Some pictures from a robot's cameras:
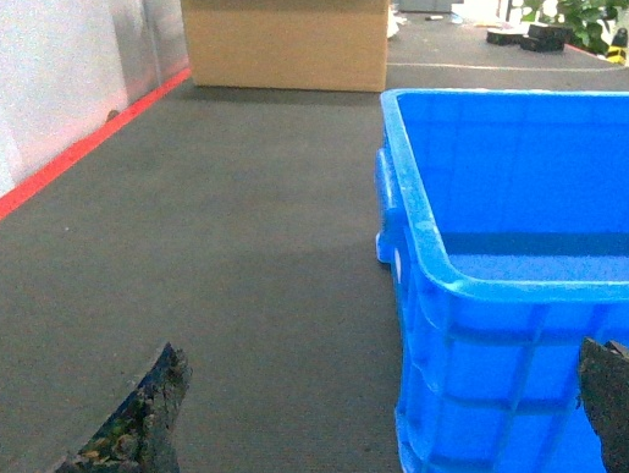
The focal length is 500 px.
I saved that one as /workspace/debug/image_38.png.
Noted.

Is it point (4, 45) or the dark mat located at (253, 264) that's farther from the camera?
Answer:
Probably point (4, 45).
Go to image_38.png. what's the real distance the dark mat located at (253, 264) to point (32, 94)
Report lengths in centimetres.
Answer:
Straight line: 50.6 cm.
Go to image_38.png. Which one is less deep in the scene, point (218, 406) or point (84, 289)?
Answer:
The nearer one is point (218, 406).
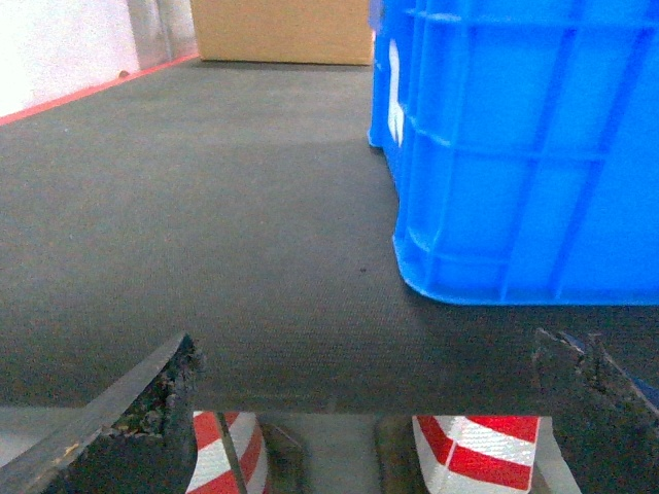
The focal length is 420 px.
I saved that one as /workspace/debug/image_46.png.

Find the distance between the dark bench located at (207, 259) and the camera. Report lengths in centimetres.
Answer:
Roughly 27.4 cm from the viewpoint.
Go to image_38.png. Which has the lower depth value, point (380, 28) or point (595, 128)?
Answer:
Point (595, 128) is closer to the camera.
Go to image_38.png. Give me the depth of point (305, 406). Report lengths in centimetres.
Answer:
It's roughly 36.3 cm from the lens.
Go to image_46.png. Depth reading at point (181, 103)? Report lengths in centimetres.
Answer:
Point (181, 103) sits about 68.2 cm away.
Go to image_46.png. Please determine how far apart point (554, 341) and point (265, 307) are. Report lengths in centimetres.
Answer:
The distance is about 17.1 cm.
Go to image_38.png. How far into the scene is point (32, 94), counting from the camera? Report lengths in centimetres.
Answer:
Somewhere near 78.6 cm.
